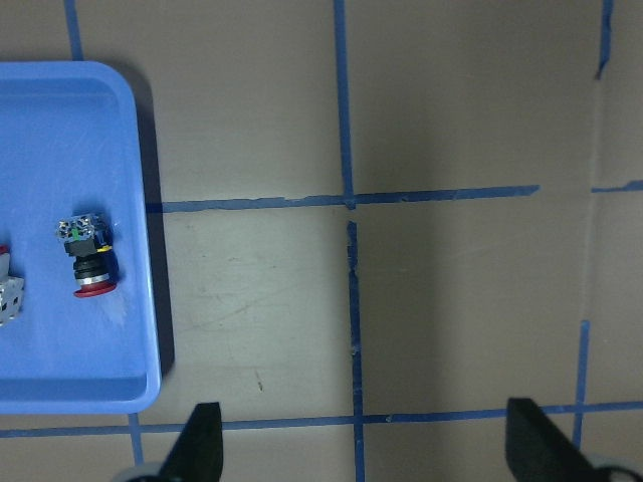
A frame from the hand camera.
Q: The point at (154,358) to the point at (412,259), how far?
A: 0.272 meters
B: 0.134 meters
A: A
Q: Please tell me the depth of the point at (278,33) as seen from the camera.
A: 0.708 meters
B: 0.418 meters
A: B
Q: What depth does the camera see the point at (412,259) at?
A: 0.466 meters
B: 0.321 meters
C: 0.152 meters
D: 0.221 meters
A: A
